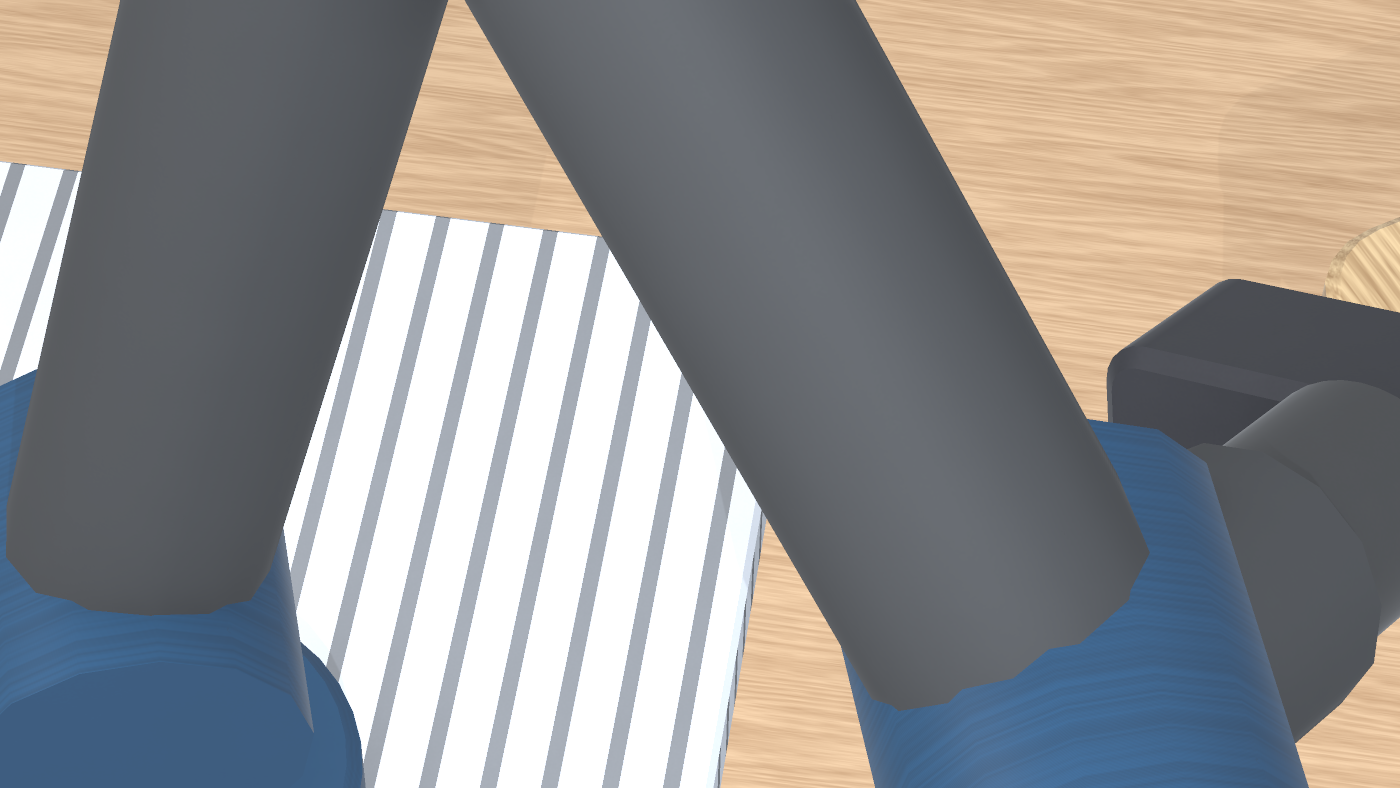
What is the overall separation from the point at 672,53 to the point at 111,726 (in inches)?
11.59

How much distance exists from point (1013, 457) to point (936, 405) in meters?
0.020

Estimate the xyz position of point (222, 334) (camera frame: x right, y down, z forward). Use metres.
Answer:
(-0.104, -0.013, 0.885)

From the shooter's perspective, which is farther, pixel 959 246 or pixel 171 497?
pixel 171 497

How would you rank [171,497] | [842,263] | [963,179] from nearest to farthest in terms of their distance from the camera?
1. [842,263]
2. [171,497]
3. [963,179]

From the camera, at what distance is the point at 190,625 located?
96.8cm

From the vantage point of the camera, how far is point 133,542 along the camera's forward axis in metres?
0.945

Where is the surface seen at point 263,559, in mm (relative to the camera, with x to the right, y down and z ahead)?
(-104, 39, 974)

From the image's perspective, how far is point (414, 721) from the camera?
1.128 metres

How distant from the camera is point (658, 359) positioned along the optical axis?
3.949ft

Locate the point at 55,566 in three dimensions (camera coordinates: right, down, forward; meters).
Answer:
(-0.152, 0.041, 0.963)

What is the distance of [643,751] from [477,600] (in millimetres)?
68

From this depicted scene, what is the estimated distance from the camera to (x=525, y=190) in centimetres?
243.5

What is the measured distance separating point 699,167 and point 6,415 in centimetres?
30.0

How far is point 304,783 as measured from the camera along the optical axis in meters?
1.075

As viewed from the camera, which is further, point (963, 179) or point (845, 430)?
point (963, 179)

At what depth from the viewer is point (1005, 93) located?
8.151 feet

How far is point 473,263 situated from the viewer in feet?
4.016

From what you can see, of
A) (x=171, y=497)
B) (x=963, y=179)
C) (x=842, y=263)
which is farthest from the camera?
(x=963, y=179)

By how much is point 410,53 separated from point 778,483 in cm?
12.2

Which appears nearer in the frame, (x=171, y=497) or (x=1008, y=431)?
(x=1008, y=431)

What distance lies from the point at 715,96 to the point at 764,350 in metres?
0.051

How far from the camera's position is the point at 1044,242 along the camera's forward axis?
2.416 metres
